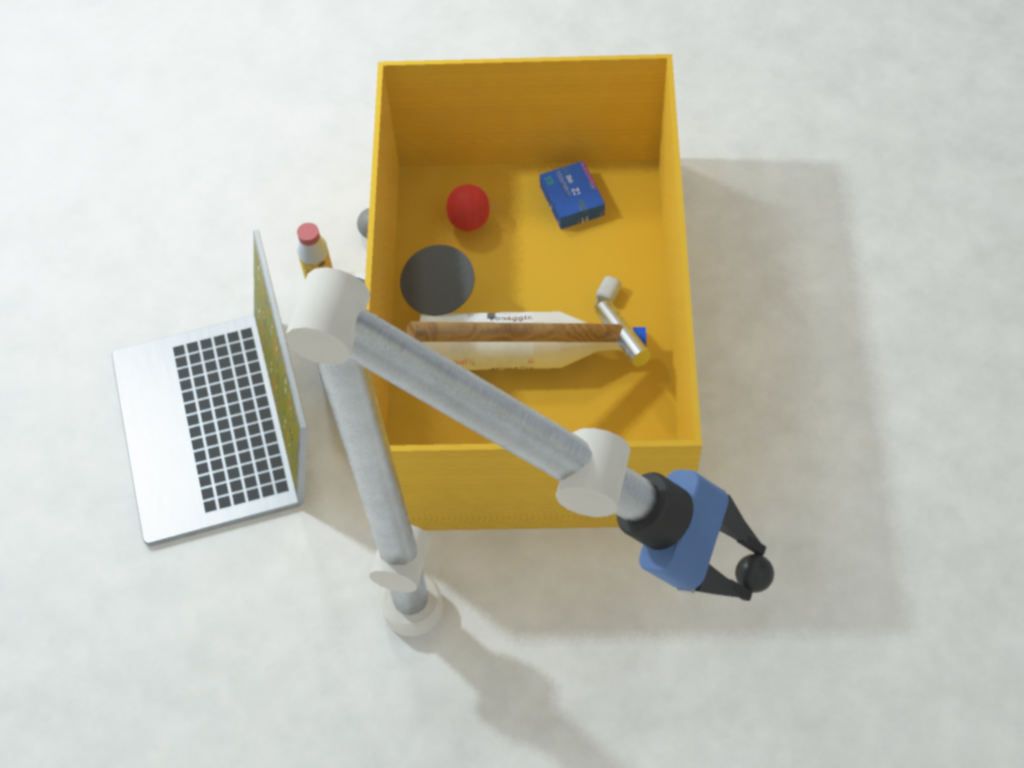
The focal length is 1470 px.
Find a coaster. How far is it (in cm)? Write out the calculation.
Position in the image: (437, 280)
Opposite edges: (400, 280), (474, 280)
Span in pixels = 474 − 400 = 74 px
True span ≈ 10.1 cm
Distance = focal length × true span / span in pixels = 1470 × 10.1 / 74 = 200.6 cm
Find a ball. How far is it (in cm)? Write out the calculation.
Position in the image: (754, 572)
Opposite edges: (738, 562), (771, 582)
Span in pixels = √((771 − 738)² + (582 − 562)²) = 39 px
True span ≈ 3.9 cm
Distance = focal length × true span / span in pixels = 1470 × 3.9 / 39 = 147.0 cm
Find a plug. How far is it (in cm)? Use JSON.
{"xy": [608, 290], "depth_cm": 203.0}
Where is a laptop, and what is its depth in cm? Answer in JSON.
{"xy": [214, 421], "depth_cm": 196.3}
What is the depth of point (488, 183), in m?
2.161
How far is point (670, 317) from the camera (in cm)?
201.3
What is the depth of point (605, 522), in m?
1.865
